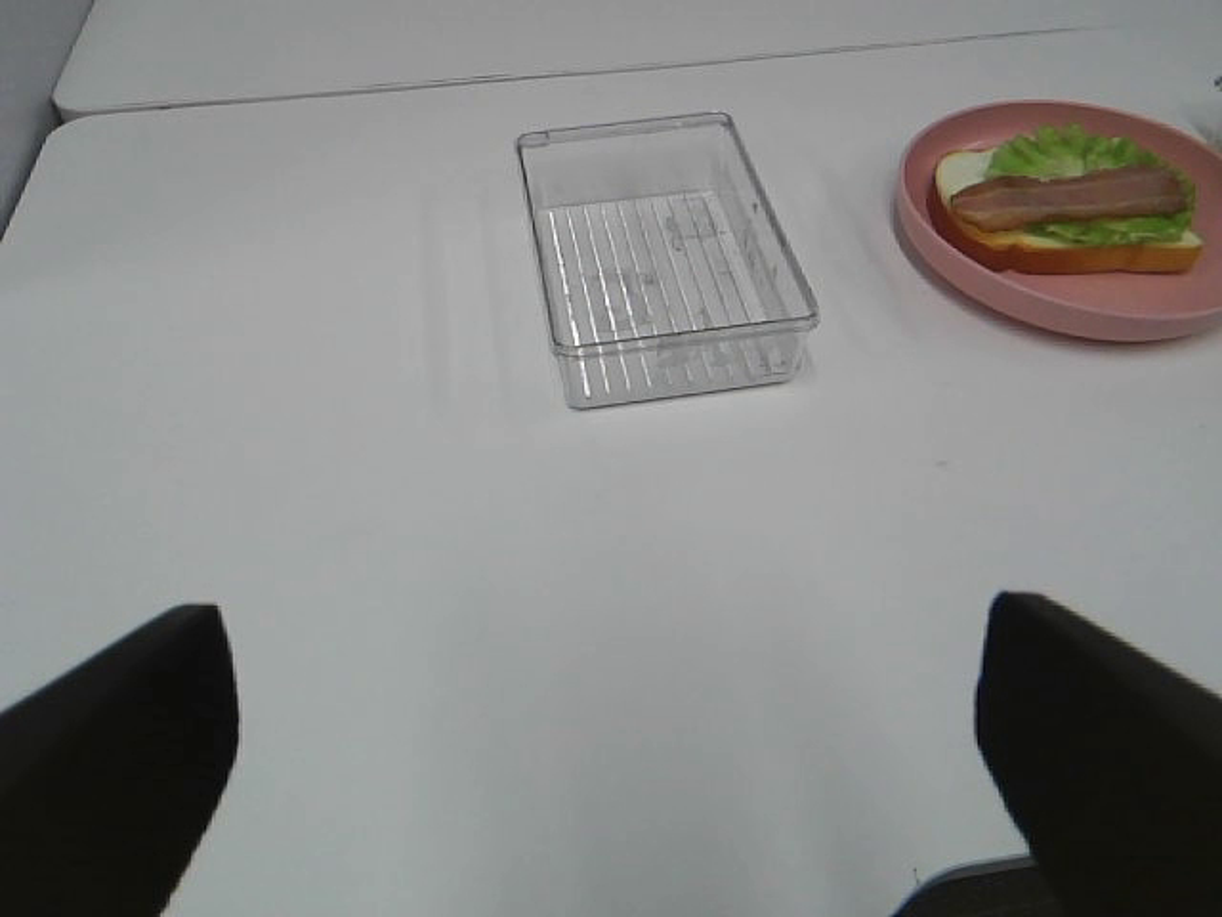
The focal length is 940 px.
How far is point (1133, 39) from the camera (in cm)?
73.2
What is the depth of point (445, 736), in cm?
37.3
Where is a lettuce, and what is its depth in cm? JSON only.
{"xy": [1054, 151], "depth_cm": 58.4}
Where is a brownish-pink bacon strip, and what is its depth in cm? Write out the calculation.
Location: (1007, 201)
Endpoints: (953, 208), (1180, 186)
Size in the image = sqrt((1180 - 953)^2 + (208 - 186)^2) = 228 px
True size ≈ 13.0 cm
Depth = focal length * true size / size in the image = 940 * 13.0 / 228 = 53.6 cm
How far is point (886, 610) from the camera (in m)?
0.408
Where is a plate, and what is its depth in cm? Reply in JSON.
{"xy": [1100, 306], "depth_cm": 52.6}
